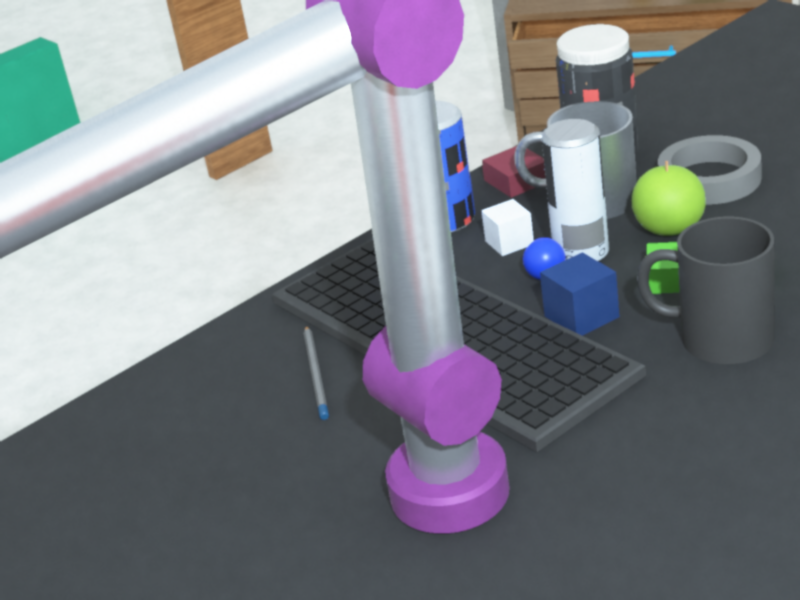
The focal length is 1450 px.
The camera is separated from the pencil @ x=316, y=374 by 1.28 m.
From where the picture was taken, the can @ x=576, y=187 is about 1.33 m away.
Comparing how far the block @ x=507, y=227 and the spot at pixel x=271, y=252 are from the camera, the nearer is the block @ x=507, y=227.
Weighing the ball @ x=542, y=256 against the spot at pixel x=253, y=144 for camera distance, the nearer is the ball @ x=542, y=256.
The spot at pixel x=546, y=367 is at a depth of 1.22 m.
